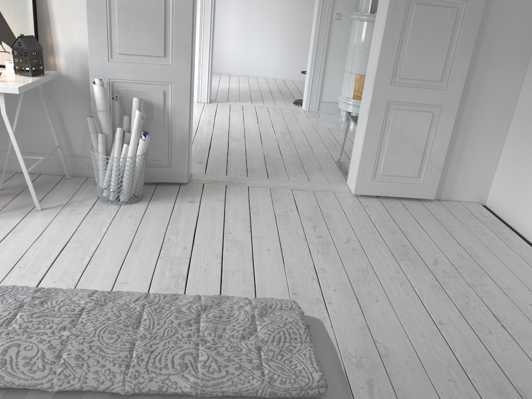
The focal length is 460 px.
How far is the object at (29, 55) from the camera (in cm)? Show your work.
Opposite edges: (28, 35), (28, 76)
True size ~ 25.6 cm
Apparent size = 76 - 35 = 41 px
Depth = focal length * true size / apparent size = 460 * 25.6 / 41 = 287.2 cm
